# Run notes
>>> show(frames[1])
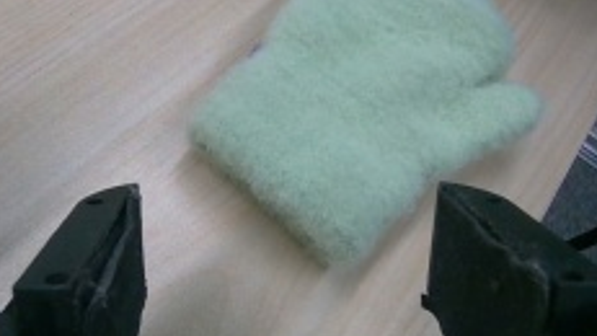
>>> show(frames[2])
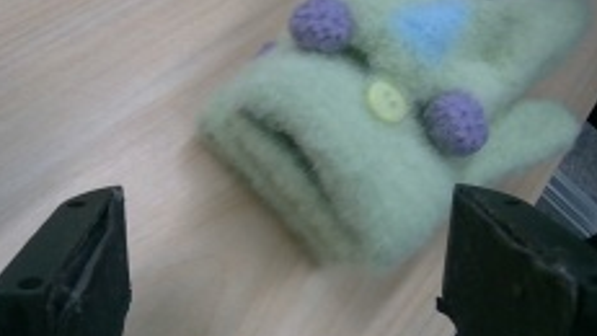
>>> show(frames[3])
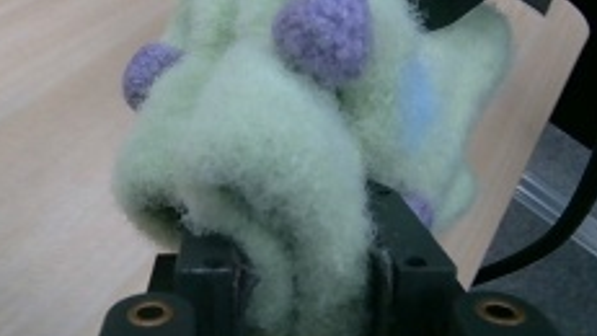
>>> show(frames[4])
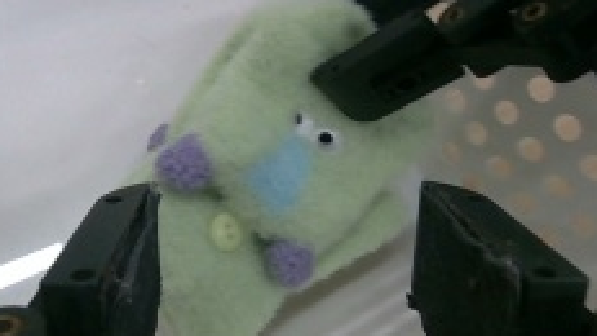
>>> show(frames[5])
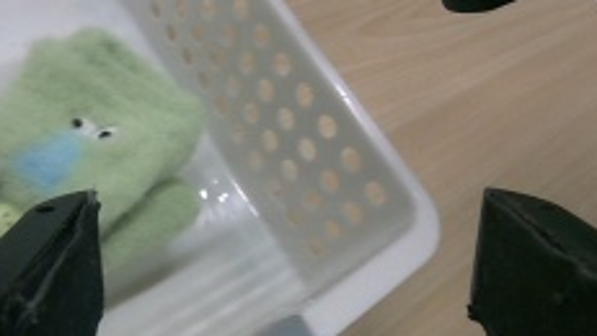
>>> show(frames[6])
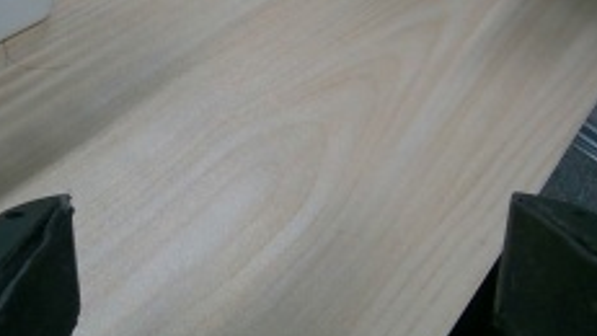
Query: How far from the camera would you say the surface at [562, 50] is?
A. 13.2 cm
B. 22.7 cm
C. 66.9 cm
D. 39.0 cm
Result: B
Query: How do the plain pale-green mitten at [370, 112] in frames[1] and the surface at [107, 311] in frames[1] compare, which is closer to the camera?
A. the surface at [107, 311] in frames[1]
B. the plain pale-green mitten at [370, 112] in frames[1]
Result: A
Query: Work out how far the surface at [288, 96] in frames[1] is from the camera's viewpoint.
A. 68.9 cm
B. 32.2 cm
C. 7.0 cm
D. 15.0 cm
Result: D
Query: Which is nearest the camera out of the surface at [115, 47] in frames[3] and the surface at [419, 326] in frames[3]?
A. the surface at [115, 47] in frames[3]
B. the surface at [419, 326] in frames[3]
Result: B
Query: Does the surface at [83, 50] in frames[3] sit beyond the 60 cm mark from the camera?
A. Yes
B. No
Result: B
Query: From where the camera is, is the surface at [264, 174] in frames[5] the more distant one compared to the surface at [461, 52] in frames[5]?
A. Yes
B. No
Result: B
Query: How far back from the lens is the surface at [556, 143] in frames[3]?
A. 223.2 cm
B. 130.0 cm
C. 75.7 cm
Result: B
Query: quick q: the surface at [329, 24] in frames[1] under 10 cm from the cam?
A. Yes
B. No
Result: B
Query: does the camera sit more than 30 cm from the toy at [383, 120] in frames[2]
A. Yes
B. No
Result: B
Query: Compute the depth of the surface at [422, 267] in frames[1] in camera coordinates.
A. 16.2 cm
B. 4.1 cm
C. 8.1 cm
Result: A
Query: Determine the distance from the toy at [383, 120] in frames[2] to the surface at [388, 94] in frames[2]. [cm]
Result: 0.8 cm
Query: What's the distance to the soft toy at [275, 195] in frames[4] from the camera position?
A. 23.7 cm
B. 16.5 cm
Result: B
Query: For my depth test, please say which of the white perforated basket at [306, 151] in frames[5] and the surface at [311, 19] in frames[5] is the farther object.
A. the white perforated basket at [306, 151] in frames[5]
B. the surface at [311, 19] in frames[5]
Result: B
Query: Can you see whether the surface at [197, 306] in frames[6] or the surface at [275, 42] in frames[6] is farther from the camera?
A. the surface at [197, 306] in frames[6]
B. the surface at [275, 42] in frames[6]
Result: B
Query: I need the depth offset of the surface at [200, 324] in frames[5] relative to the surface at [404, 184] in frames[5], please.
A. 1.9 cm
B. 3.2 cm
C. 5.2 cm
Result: B
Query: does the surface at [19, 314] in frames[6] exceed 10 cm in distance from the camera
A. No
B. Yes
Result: A
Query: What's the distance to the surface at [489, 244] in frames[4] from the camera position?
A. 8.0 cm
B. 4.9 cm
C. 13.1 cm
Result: A
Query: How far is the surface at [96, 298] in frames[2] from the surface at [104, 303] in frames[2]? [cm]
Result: 0.4 cm
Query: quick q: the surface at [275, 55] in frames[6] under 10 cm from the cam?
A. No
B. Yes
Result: A
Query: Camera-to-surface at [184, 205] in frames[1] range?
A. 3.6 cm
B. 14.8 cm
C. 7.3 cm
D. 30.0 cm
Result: B
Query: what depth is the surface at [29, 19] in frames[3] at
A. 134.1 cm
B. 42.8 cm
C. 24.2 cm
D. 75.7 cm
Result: C
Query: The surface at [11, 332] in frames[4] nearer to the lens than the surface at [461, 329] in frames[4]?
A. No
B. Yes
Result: B
